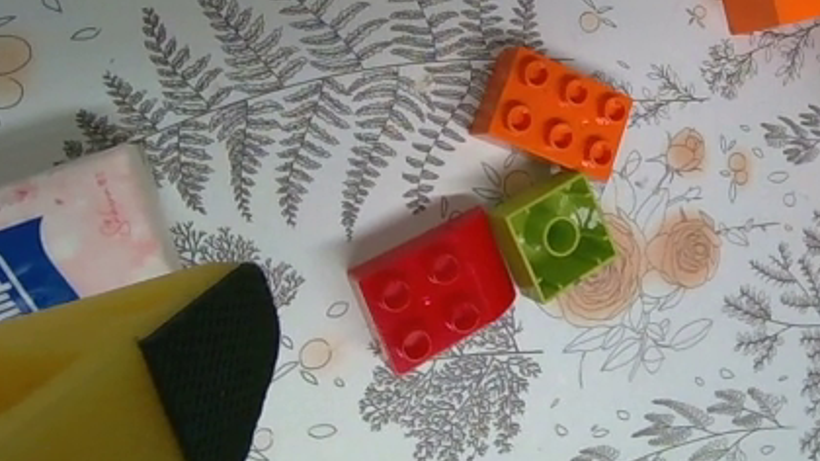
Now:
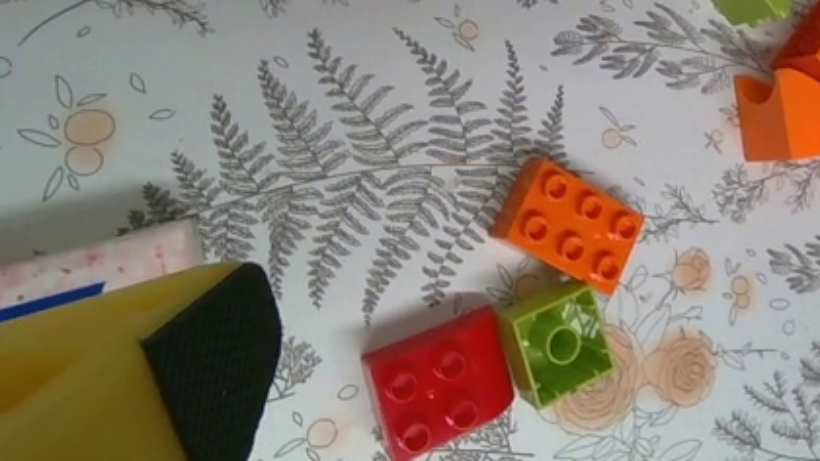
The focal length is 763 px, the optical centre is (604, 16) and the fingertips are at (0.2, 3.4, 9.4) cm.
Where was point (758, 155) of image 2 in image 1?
[743, 27]
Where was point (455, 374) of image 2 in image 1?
[451, 277]
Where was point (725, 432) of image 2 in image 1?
[735, 308]
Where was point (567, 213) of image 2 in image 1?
[551, 100]
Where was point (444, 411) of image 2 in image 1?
[443, 317]
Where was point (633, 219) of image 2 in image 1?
[621, 101]
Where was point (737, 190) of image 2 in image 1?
[725, 65]
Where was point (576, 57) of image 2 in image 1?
out of view
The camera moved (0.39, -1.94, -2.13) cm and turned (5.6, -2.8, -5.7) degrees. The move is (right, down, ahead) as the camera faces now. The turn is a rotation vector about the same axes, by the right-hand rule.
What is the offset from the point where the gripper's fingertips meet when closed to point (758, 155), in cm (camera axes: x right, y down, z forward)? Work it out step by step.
Match in image 1: (743, 27)
Lens distortion: small
Without the rotation = (743, 27) rotated by (-5.6, 2.8, 5.7) degrees = (777, 118)
Parallax in y = 118 − 155 = -37 px
Pixels from centre = 118 − 16 = 102 px
Depth = (focal length × move down − pixels from centre × move ahead) / parallax = (763 × (-1.94) − 102 × (-2.13)) / (-37) = (-1480.22 − (-217.26)) / (-37) = -1262.96 / (-37) = 34.1 cm
Right of the camera = (x − centre x) × depth / focal length = (758 − 604) × 34.1 / 763 = 6.9 cm
Down from the camera = (y − centre y) × depth / focal length = (155 − 16) × 34.1 / 763 = 6.2 cm
Offset = (right, down, depth) − fingertips = (6.9, 6.2, 34.1) − (0.2, 3.4, 9.4) = (6.7, 2.8, 24.7) cm
Between the fingers? no
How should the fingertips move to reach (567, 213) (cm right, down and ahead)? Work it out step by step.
Match in image 1: (551, 100)
Lens distortion: small
Without the rotation = (551, 100) rotated by (-5.6, 2.8, 5.7) degrees = (576, 172)
Parallax in y = 172 − 213 = -41 px
Pixels from centre = 172 − 16 = 156 px
Depth = (focal length × move down − pixels from centre × move ahead) / parallax = (763 × (-1.94) − 156 × (-2.13)) / (-41) = (-1480.22 − (-332.28)) / (-41) = -1147.94 / (-41) = 28.0 cm
Right of the camera = (x − centre x) × depth / focal length = (567 − 604) × 28.0 / 763 = -1.4 cm
Down from the camera = (y − centre y) × depth / focal length = (213 − 16) × 28.0 / 763 = 7.2 cm
Offset = (right, down, depth) − fingertips = (-1.4, 7.2, 28.0) − (0.2, 3.4, 9.4) = (-1.6, 3.8, 18.6) cm
Between the fingers? no
